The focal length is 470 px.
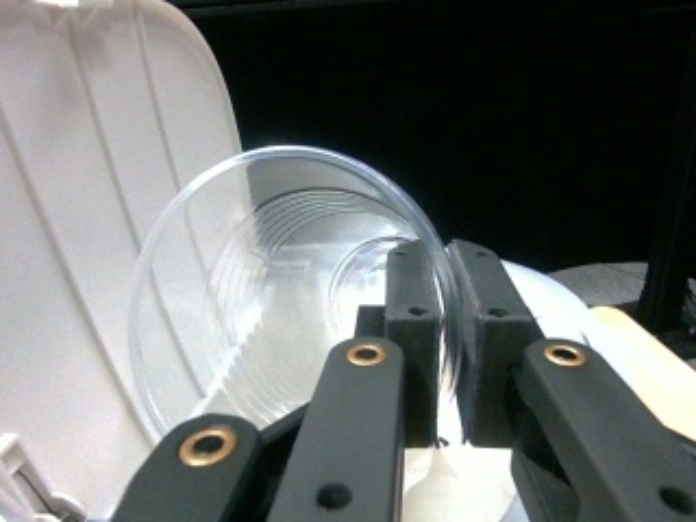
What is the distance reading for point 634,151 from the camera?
1.265 m

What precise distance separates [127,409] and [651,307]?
1.584 m

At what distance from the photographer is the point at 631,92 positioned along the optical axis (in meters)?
1.178

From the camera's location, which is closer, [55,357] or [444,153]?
[55,357]

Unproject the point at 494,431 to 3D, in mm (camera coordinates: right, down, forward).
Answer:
(26, 30, 81)

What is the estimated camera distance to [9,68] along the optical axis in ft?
0.425

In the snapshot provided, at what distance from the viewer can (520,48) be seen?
1102 mm

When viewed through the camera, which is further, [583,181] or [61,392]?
[583,181]

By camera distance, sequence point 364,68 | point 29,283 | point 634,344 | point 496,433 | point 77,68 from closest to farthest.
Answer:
point 496,433 → point 29,283 → point 77,68 → point 634,344 → point 364,68

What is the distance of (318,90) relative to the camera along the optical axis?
3.595 ft

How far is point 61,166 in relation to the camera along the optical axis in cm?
14.4

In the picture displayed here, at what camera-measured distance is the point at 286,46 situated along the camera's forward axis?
1044 mm

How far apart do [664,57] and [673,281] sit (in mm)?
633

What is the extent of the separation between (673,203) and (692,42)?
1.351ft

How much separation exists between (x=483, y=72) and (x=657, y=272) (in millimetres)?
803

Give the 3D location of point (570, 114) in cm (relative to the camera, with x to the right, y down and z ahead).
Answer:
(59.2, -39.0, 120.1)

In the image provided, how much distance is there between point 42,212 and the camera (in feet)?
0.448
